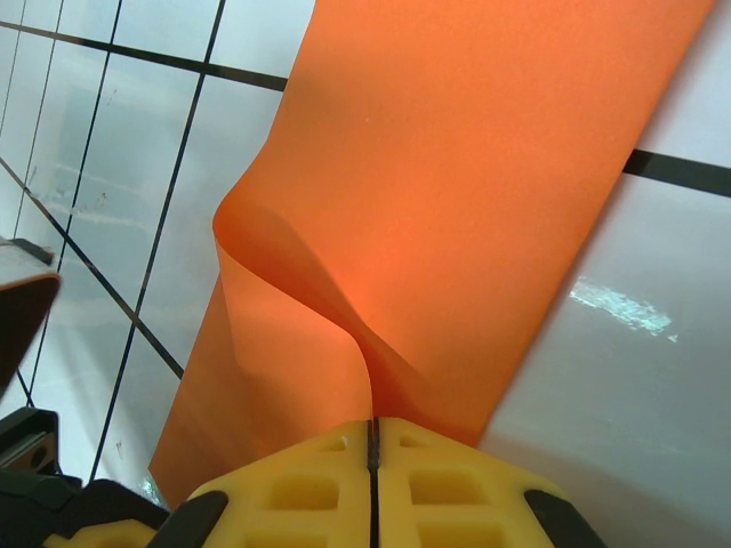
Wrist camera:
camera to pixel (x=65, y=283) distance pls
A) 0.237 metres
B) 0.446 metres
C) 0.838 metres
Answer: A) 0.237 metres
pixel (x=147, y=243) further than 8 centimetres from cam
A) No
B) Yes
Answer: B) Yes
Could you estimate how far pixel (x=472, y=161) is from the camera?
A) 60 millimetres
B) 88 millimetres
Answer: B) 88 millimetres
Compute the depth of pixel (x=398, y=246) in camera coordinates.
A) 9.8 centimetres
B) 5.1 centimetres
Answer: A) 9.8 centimetres
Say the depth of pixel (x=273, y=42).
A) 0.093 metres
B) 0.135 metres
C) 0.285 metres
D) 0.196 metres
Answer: B) 0.135 metres
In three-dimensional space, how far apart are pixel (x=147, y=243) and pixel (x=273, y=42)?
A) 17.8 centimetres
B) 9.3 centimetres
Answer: B) 9.3 centimetres
